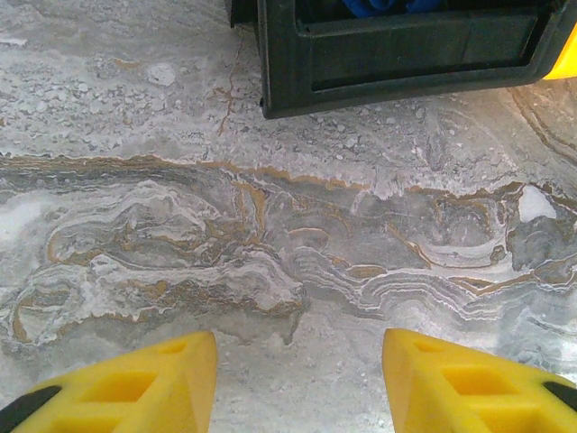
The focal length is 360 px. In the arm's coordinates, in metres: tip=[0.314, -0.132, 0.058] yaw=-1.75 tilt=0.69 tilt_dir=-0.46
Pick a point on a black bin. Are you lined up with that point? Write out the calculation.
Black bin: pixel (406, 54)
Going straight down, the gripper lands at: (272, 332)
Error right in the picture ≈ 0.040 m
Error up in the picture ≈ 0.096 m
Picture right, in the arm's axes = (cos(yaw), sin(yaw)) = (cos(-1.75), sin(-1.75)) = (-0.178, -0.984)
Picture up, in the arm's axes = (-sin(yaw), cos(yaw)) = (0.984, -0.178)
Move = error right × picture right + error up × picture up = 0.040 × (-0.178, -0.984) + 0.096 × (0.984, -0.178) = (0.087, -0.056) m
Goal = tip + move = (0.314, -0.132) + (0.087, -0.056) = (0.401, -0.188) m
Length of the move = √(0.087² + (-0.056)²) = 0.103 m
Lined up (within 0.02 m)? 0.103 ≥ 0.02, so no
